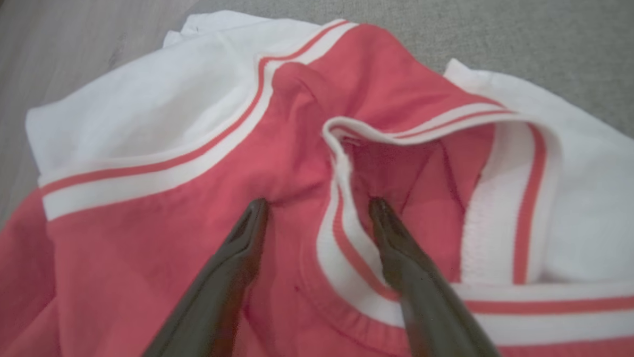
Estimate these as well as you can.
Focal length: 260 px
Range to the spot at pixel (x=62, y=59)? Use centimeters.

81.5 cm

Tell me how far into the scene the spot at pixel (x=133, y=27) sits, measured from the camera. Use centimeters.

77.3 cm

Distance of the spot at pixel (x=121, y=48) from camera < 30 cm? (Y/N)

N

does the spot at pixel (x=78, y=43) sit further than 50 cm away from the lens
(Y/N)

Y

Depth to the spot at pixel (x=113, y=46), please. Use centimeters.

77.0 cm

